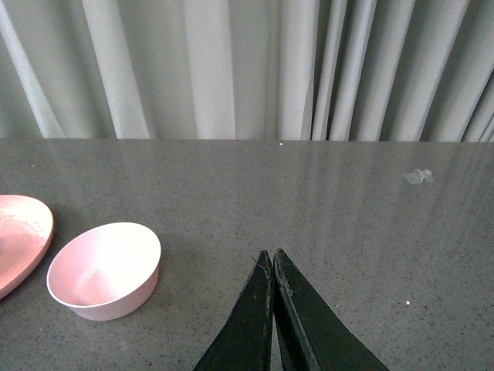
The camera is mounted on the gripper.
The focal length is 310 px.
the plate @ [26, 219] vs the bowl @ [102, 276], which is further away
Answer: plate
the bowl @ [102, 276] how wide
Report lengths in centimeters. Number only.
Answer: 11.9
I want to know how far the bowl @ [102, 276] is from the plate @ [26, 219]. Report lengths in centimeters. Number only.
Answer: 17.8
